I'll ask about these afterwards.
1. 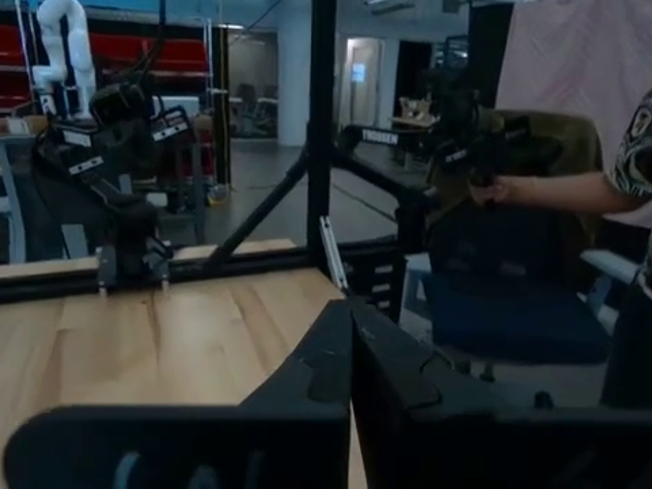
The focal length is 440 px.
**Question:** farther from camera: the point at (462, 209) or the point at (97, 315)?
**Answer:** the point at (462, 209)

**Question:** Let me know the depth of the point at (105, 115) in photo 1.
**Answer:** 0.59 m

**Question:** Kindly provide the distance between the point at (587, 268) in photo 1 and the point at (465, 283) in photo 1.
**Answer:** 0.40 m

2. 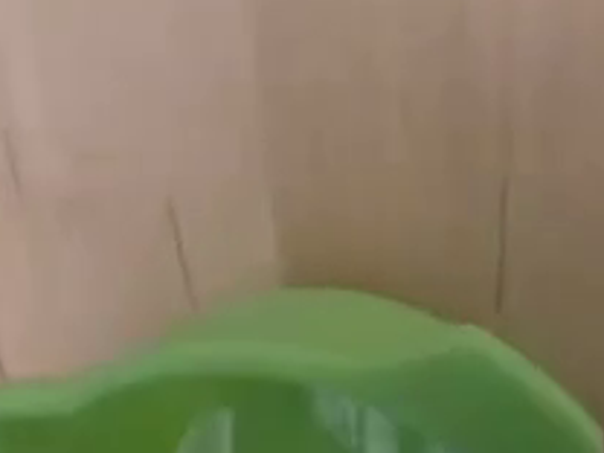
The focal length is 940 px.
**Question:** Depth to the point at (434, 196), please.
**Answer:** 0.09 m

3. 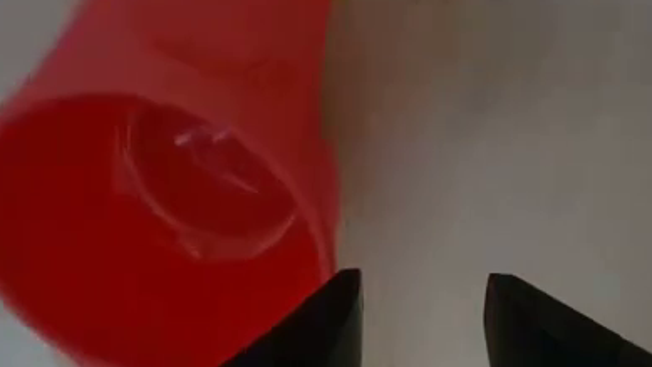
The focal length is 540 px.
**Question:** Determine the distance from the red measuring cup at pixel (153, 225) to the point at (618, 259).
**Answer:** 0.13 m

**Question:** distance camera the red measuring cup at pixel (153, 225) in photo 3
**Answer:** 0.15 m

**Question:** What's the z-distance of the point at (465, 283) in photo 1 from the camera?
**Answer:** 1.58 m

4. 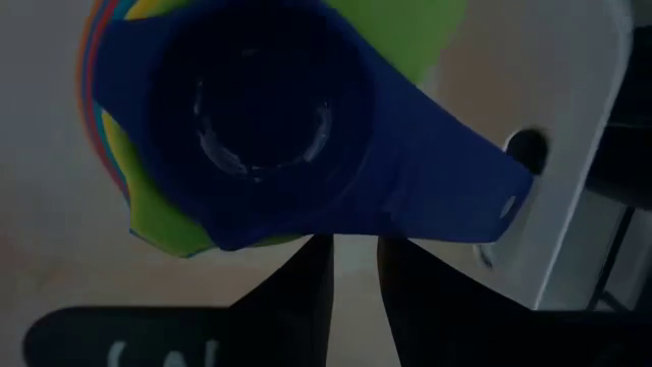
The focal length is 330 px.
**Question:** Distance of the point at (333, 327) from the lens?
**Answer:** 0.21 m

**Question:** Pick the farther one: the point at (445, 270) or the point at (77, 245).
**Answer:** the point at (77, 245)

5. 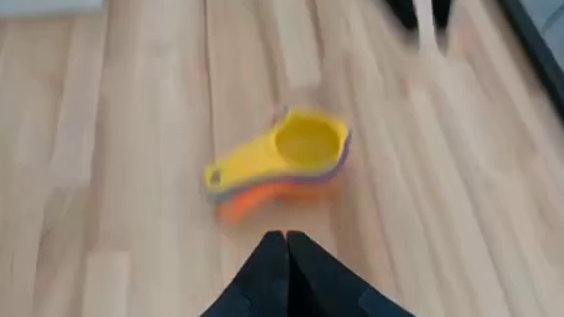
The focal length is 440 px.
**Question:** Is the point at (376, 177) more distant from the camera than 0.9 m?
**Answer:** no

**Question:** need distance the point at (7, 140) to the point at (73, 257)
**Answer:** 0.18 m

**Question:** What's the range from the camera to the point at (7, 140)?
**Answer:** 0.48 m

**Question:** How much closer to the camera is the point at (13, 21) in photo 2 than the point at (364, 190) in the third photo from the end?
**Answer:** 0.05 m

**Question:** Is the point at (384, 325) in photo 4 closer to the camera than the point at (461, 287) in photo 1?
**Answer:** yes

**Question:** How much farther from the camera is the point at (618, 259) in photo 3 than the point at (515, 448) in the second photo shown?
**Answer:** 0.07 m

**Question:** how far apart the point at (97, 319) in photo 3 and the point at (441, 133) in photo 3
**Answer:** 0.10 m

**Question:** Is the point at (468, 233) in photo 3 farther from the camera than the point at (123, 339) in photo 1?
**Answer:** no

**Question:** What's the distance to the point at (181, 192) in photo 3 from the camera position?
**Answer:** 0.15 m

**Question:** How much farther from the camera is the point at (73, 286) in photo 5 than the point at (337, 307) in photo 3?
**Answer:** 0.31 m

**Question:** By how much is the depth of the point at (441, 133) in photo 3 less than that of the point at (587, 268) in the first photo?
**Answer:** 1.35 m

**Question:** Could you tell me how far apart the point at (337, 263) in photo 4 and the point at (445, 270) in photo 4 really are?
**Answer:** 0.12 m

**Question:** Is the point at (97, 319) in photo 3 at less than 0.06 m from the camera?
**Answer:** no

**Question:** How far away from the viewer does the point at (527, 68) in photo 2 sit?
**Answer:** 0.08 m

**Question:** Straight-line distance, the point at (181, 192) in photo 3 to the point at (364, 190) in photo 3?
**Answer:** 0.05 m

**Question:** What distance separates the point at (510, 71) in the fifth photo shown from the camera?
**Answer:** 0.55 m

